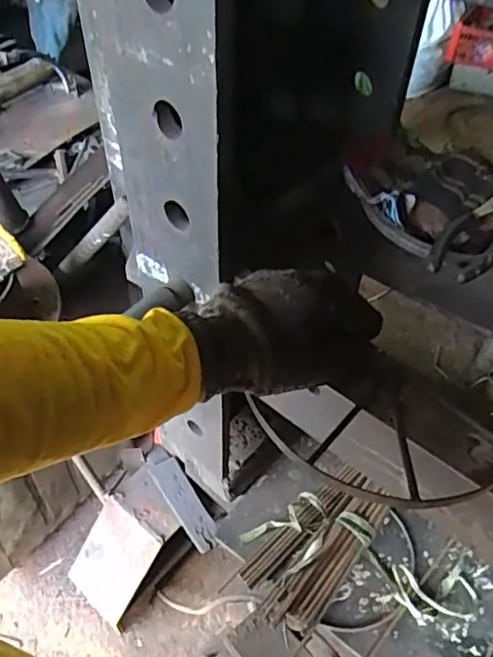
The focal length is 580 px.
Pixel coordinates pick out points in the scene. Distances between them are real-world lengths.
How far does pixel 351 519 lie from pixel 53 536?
751 mm

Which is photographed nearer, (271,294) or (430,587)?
(271,294)

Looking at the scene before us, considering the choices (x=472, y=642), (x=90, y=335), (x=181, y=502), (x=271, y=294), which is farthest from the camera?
(x=181, y=502)

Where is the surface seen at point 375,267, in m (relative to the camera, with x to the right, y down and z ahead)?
(0.175, -0.082, 0.840)

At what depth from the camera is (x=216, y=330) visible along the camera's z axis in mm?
425

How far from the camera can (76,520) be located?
1.35 m

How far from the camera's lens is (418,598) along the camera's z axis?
0.90 metres

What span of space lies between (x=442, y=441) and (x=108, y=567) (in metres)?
0.94

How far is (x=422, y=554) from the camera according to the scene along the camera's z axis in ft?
3.14

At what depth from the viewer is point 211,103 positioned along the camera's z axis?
1.350ft

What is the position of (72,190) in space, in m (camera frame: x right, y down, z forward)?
(-0.260, -0.201, 0.837)

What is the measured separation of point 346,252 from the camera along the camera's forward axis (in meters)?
0.82

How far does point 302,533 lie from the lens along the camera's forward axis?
0.95m

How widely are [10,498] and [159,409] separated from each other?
0.86m

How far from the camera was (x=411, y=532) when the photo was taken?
3.240ft

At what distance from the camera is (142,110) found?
19.11 inches

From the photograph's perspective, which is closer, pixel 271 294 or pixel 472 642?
pixel 271 294

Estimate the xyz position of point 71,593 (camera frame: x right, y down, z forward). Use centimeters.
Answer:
(-40.6, 61.1, 125.6)

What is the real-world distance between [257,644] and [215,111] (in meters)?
0.86

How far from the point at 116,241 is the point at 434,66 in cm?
214.7

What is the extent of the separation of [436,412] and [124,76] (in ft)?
1.21

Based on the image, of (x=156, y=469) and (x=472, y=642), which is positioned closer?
(x=472, y=642)

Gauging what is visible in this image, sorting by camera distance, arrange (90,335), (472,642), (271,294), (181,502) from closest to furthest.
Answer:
(90,335) → (271,294) → (472,642) → (181,502)
